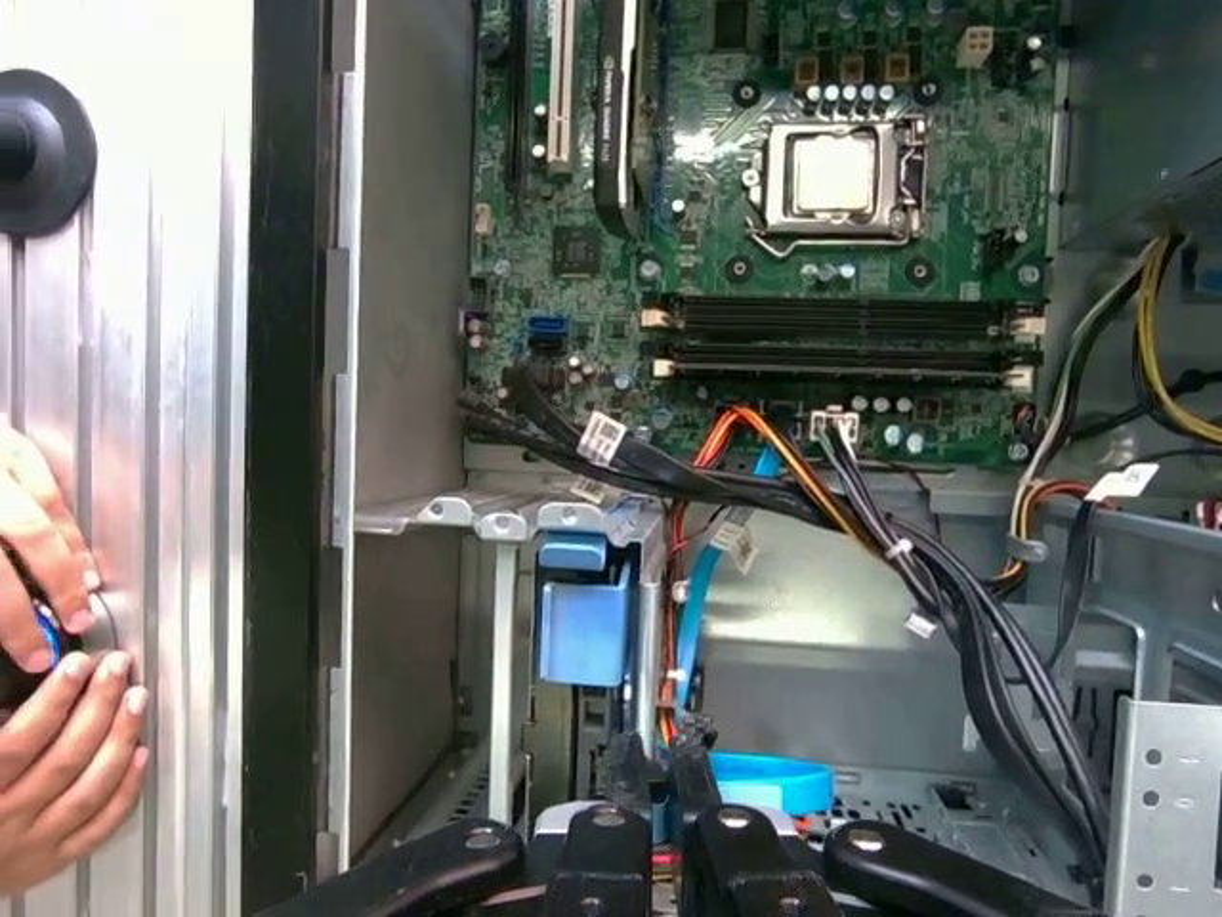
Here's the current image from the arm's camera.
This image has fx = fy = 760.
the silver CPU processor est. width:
5.0 centimeters.
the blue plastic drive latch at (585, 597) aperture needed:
2.4 centimeters.
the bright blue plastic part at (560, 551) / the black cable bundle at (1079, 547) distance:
17.9 centimeters.
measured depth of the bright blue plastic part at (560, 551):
19.3 centimeters.
